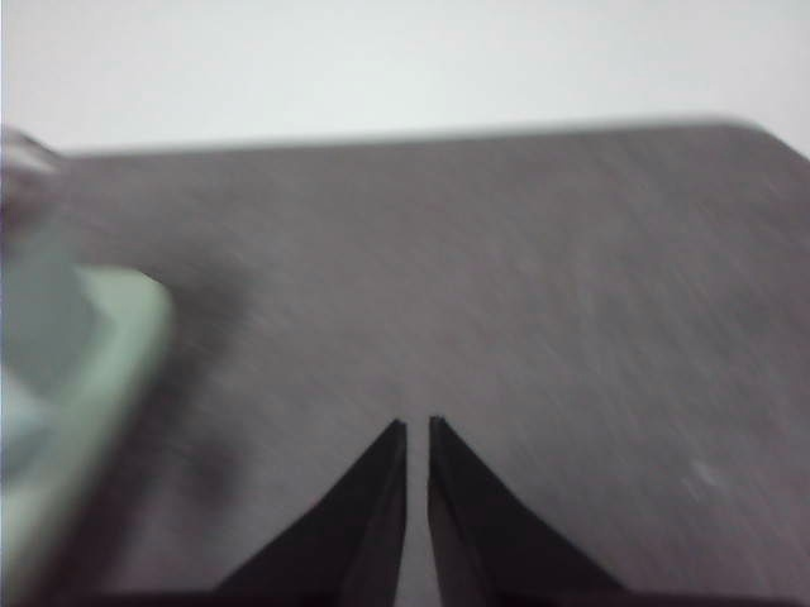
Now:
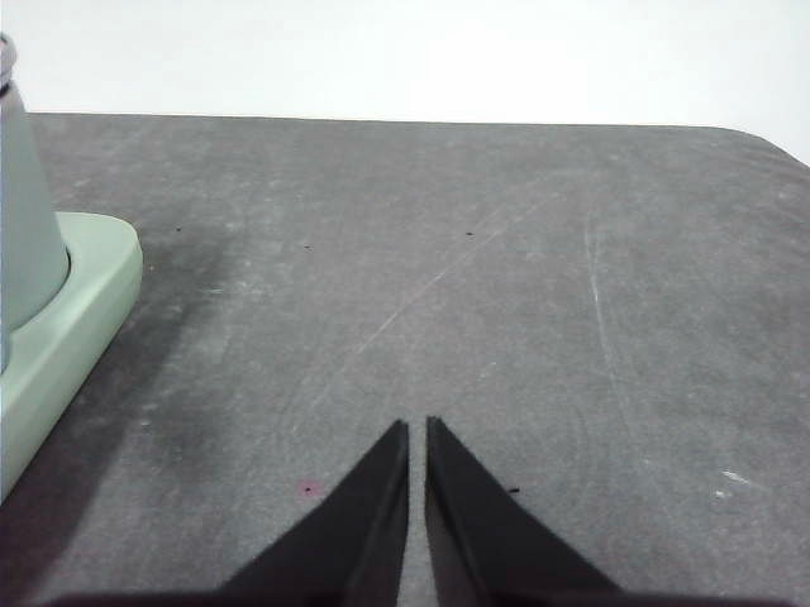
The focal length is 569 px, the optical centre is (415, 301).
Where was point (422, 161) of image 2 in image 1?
[423, 178]
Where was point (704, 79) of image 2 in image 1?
[697, 73]
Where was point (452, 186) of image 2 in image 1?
[452, 203]
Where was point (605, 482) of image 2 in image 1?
[585, 488]
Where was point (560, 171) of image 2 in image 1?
[556, 178]
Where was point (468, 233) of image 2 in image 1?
[467, 250]
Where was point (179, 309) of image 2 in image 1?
[203, 348]
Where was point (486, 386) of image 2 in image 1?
[480, 402]
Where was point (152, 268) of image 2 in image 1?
[179, 306]
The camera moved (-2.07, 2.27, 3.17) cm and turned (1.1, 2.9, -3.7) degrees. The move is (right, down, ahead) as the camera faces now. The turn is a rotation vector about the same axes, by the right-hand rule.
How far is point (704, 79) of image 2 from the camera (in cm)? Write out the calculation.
Match in image 1: (697, 73)
Lens distortion: small
With the camera's turn undone = (697, 73) rotated by (-1.1, -2.9, 3.7) degrees = (673, 108)
Shift in x = 673 − 704 = -31 px
Pixels from centre = 673 − 415 = 258 px
Depth = (focal length × move right − pixels from centre × move ahead) ÷ shift = (569 × (-2.07) − 258 × 3.17) ÷ (-31) = (-1177.83 − 817.86) ÷ (-31) = -1995.69 ÷ (-31) = 64.4 cm
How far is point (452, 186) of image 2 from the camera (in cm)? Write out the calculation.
Match in image 1: (452, 203)
Lens distortion: small
With the camera's turn undone = (452, 203) rotated by (-1.1, -2.9, 3.7) degrees = (429, 216)
Shift in y = 216 − 186 = 30 px
Pixels from centre = 216 − 301 = -85 px
Depth = (focal length × move down − pixels from centre × move ahead) ÷ shift = (569 × 2.27 − (-85) × 3.17) ÷ 30 = (1291.63 − (-269.45)) ÷ 30 = 1561.08 ÷ 30 = 52.0 cm
